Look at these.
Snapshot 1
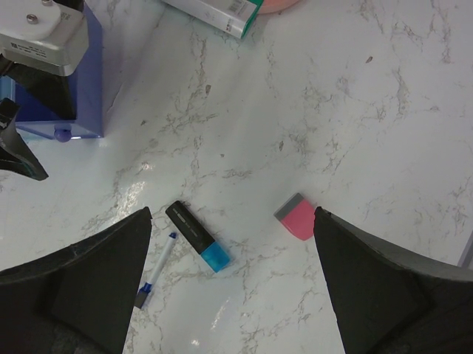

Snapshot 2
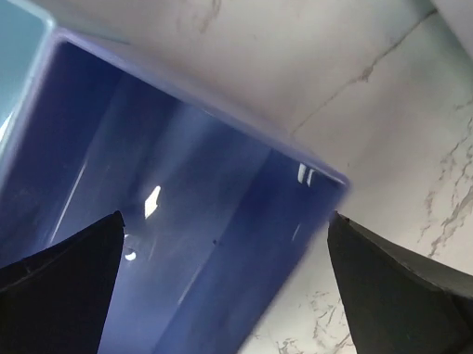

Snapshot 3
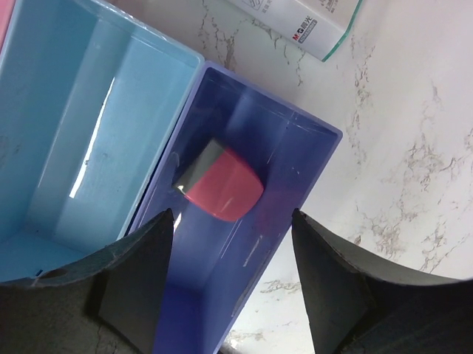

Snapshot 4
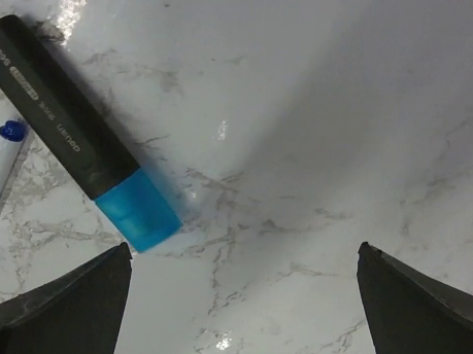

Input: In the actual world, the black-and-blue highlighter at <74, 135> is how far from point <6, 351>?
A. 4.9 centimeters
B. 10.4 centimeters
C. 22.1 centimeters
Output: B
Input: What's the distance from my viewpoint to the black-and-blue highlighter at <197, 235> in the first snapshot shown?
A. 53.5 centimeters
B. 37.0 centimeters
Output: B
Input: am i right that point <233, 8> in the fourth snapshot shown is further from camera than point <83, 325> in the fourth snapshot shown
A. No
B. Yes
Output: B
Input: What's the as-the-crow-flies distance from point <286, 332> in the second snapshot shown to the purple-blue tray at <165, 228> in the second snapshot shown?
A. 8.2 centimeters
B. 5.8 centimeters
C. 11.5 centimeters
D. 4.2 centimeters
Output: A
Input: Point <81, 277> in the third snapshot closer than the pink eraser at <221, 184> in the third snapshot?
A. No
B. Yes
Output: B
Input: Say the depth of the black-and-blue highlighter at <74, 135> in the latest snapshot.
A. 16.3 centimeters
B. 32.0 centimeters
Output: A
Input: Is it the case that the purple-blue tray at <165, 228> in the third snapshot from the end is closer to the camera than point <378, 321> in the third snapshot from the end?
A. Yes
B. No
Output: B
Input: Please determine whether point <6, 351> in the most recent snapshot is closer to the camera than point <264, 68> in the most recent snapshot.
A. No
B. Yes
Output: B
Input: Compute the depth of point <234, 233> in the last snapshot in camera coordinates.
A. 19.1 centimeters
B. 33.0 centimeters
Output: A
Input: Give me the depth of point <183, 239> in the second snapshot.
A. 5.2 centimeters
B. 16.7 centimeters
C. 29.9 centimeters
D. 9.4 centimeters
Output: B
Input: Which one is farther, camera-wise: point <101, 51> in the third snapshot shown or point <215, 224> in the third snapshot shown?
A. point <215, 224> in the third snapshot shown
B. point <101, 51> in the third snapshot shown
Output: A
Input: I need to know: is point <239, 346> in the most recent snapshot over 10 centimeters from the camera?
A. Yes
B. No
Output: A
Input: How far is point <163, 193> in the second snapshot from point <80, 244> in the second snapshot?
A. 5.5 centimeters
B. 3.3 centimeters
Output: A
